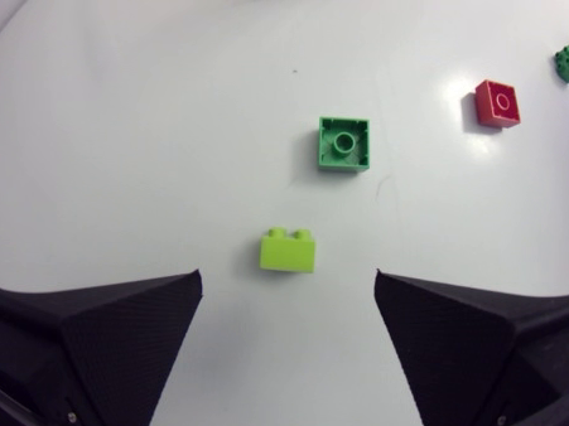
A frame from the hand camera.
If a loop walks image rows from top to bottom, which of the green brick at pixel [345, 144] or the lime brick at pixel [289, 252] does it hit first? Return JSON. -> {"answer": "the green brick"}
Reading the picture downward from its upper edge, which comes last, the lime brick at pixel [289, 252] or the green brick at pixel [345, 144]? Return JSON. -> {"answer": "the lime brick"}
